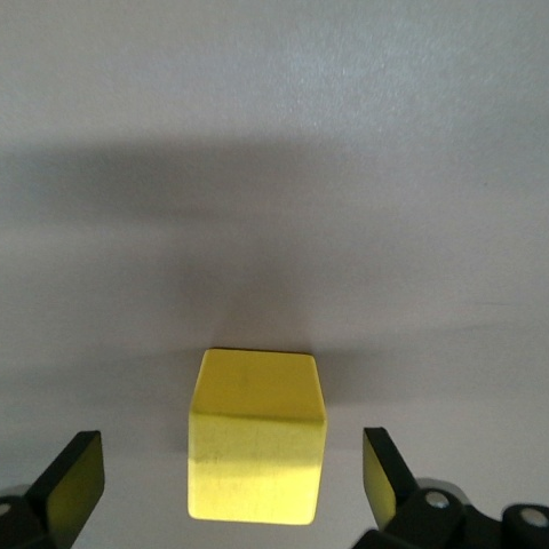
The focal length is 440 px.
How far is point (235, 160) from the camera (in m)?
0.172
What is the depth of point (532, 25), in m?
0.156
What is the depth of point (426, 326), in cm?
19.2
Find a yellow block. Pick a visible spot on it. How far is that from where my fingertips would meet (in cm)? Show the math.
Where the fingertips would meet: pixel (233, 437), depth ~ 16.4 cm
Yellow block: pixel (257, 411), depth ~ 15.4 cm
Forward = object depth - fingertip depth = 15.4 - 16.4 = -1.0 cm
Right of the fingertips ~ 0.9 cm
Down from the fingertips ~ -1.3 cm
Total distance = sqrt(forward**2 + right**2 + down**2) = sqrt((-1.0)**2 + 0.9**2 + (-1.3)**2) = 1.9 cm
